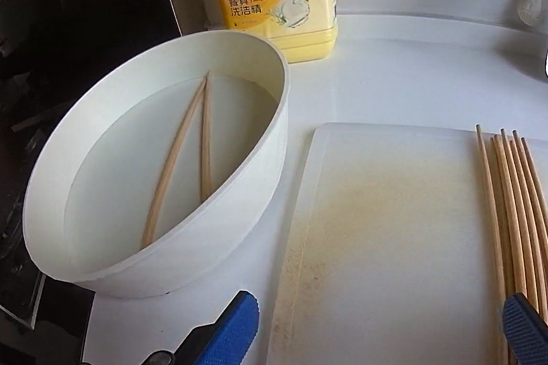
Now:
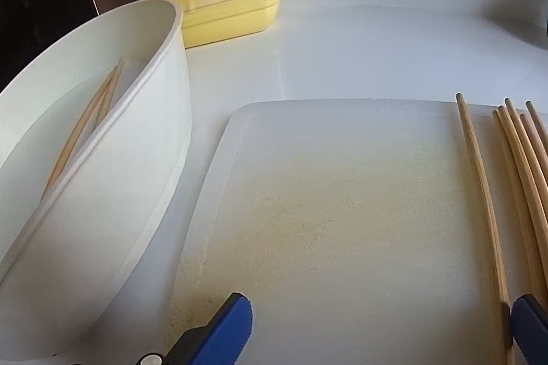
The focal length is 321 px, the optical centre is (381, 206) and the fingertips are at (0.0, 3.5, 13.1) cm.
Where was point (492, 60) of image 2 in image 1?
[500, 94]
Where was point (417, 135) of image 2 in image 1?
[445, 156]
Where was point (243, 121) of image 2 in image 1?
[325, 135]
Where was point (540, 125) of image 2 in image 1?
[525, 150]
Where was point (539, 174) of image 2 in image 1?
[518, 193]
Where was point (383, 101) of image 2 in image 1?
[424, 128]
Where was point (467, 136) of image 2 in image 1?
[482, 159]
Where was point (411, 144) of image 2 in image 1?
[442, 161]
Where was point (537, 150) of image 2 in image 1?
[519, 172]
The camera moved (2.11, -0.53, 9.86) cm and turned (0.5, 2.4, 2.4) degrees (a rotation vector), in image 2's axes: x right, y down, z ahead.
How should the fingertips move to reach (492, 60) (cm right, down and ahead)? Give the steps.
Same point in image 1: (500, 94)
Lens distortion: too large to triangulate
Estimated depth ≈ 25.1 cm
Right of the camera ≈ 9.8 cm
Down from the camera ≈ -12.9 cm
Offset = (right, down, depth) - fingertips = (9.8, -12.9, 25.1) - (0.0, 3.5, 13.1) = (9.8, -16.4, 12.0) cm
Would the fingertips close on that exact spot? no
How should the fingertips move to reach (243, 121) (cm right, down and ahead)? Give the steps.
Same point in image 1: (325, 135)
Lens distortion: too large to triangulate
Estimated depth ≈ 17.5 cm
Right of the camera ≈ -8.3 cm
Down from the camera ≈ -5.1 cm
Offset = (right, down, depth) - fingertips = (-8.3, -5.1, 17.5) - (0.0, 3.5, 13.1) = (-8.3, -8.6, 4.4) cm
Would the fingertips close on that exact spot? no
